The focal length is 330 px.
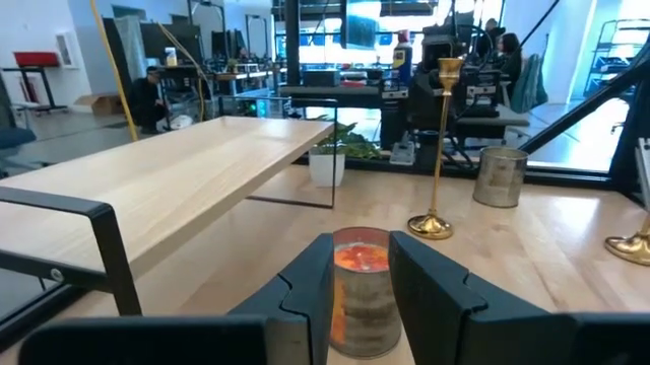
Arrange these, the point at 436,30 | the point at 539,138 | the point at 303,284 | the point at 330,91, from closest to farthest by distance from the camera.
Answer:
the point at 303,284 < the point at 436,30 < the point at 539,138 < the point at 330,91

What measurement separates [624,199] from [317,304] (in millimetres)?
754

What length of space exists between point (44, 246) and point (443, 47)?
0.533 m

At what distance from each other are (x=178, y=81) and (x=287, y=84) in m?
3.656

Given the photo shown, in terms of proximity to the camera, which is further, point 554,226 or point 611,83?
point 611,83

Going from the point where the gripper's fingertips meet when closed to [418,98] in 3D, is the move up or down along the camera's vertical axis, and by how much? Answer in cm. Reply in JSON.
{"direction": "up", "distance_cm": 15.4}

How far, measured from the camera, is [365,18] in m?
1.173

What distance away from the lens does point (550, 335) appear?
38 millimetres

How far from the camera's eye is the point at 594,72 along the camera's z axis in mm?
3646

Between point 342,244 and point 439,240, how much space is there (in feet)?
0.693

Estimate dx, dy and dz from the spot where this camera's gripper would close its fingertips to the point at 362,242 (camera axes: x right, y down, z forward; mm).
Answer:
(22, 33, 195)

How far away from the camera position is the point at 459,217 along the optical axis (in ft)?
1.724

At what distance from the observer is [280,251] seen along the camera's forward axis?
43.3cm

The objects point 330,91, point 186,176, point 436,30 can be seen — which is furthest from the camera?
point 330,91

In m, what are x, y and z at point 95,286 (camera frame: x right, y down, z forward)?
(-0.111, 0.048, 0.156)

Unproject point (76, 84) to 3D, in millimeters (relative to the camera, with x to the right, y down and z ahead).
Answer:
(-3534, -1430, 4582)

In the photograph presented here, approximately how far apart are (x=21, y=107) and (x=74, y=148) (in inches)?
54.99

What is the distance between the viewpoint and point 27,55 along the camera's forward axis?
418.4 centimetres

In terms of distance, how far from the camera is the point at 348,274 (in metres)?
0.251

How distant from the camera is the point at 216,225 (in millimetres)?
500

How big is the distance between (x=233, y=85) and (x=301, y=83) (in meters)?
3.541

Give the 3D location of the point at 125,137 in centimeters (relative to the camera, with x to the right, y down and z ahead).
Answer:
(-255.2, -61.5, 411.9)

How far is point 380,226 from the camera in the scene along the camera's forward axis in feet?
1.627

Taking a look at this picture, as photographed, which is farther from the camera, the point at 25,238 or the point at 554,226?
the point at 554,226

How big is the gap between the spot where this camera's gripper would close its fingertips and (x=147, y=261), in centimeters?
12.4

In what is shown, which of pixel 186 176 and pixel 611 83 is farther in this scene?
pixel 611 83

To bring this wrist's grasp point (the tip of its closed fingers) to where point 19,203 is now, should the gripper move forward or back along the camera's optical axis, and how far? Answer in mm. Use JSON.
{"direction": "forward", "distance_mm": 39}
